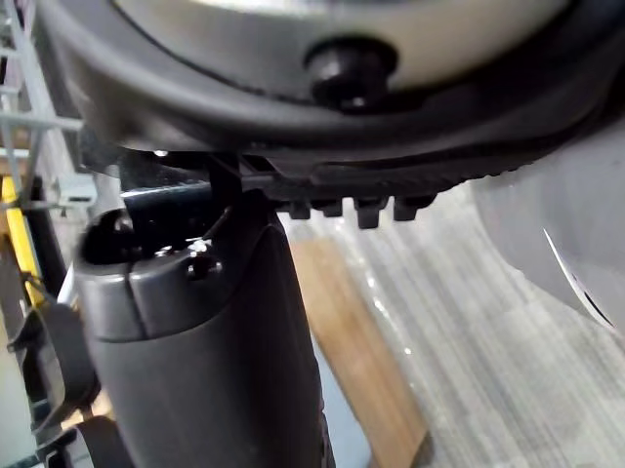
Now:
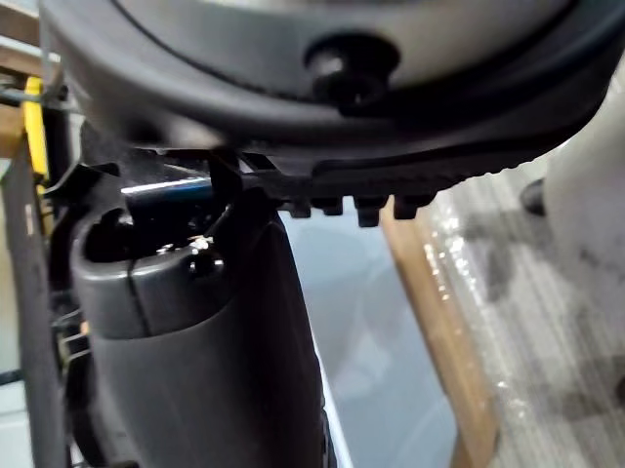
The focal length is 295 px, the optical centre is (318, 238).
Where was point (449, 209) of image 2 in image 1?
[343, 241]
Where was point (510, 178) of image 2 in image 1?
hidden
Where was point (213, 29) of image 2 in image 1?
on the gripper
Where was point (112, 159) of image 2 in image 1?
on the gripper
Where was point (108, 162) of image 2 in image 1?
on the gripper
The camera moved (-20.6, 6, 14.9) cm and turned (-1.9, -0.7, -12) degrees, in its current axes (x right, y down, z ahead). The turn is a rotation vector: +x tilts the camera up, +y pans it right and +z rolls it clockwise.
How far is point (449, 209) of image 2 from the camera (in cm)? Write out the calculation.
Same point in image 1: (343, 241)
Lens distortion: small
Corrected for the turn = (343, 241) rotated by (1.9, 0.7, 12) degrees = (346, 237)
Parallax in x = 346 - 449 = -103 px
Pixels from centre = 346 - 318 = 28 px
Depth = (focal length * move right - pixels from centre * move ahead) / parallax = (295 * (-20.6) - 28 * 14.9) / (-103) = (-6077 - 417.2) / (-103) = -6494.2 / (-103) = 63.1 cm
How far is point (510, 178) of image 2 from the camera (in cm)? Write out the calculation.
Same point in image 1: hidden, so can't triangulate
Depth ~ 57.6 cm
